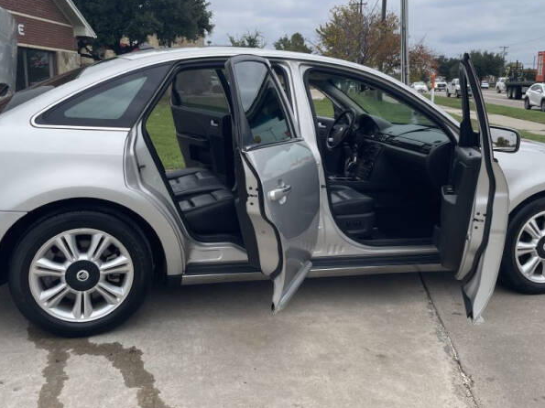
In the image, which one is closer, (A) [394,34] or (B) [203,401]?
(B) [203,401]

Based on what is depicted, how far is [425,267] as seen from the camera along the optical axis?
379 cm

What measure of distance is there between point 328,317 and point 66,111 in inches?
76.6

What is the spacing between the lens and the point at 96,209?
10.6 feet

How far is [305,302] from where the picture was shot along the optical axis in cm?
393

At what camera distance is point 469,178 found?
3330 millimetres

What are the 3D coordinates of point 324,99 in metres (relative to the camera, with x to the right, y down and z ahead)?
(0.42, -0.85, 4.77)

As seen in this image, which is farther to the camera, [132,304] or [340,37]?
[340,37]

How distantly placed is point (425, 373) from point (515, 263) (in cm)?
124

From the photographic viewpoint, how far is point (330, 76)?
12.7 feet

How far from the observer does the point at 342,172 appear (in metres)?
4.92

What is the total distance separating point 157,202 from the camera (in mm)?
3294

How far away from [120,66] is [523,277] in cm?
287

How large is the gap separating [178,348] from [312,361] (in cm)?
75

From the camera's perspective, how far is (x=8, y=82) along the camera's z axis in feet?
13.2

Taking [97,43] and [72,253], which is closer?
[72,253]

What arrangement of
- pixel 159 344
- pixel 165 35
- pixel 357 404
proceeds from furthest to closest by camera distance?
pixel 165 35, pixel 159 344, pixel 357 404

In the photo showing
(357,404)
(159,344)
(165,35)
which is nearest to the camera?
(357,404)

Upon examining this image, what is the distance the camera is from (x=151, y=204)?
326cm

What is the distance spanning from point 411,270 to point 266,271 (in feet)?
3.60

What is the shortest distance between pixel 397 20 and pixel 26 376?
35939mm

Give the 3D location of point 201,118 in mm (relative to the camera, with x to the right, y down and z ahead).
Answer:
(-534, -650, 4512)

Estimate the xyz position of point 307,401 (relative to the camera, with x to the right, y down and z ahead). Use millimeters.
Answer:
(163, 915, 2797)
